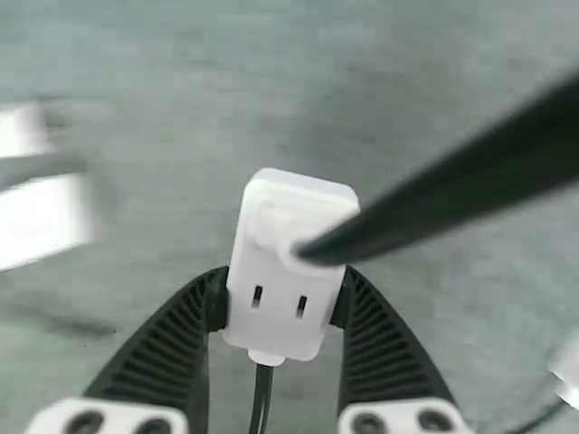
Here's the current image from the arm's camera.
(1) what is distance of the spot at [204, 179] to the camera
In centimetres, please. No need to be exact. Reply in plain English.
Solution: Roughly 19 cm from the viewpoint.
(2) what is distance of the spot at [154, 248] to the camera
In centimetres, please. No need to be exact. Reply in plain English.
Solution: Roughly 19 cm from the viewpoint.
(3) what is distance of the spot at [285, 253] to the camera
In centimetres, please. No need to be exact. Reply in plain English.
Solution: Roughly 11 cm from the viewpoint.
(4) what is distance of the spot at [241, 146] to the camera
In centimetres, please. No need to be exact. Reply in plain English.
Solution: Roughly 19 cm from the viewpoint.
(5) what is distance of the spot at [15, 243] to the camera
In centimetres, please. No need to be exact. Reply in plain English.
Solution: Roughly 17 cm from the viewpoint.
